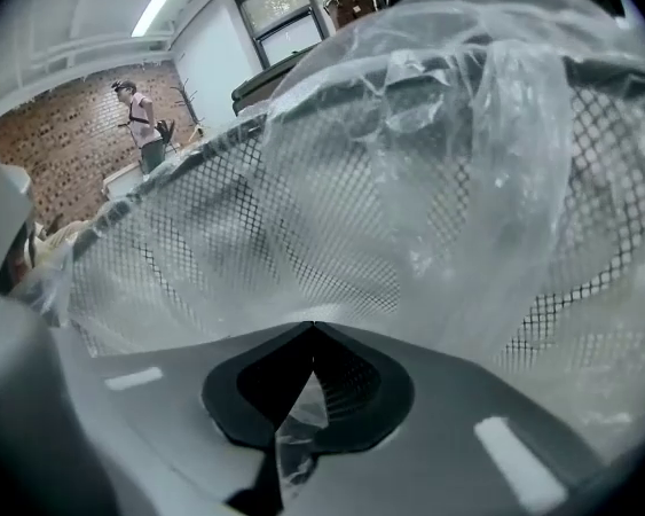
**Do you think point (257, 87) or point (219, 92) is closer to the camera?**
point (257, 87)

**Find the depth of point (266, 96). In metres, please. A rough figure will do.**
0.86

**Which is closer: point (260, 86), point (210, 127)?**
point (260, 86)

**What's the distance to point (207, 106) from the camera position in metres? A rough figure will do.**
1.64

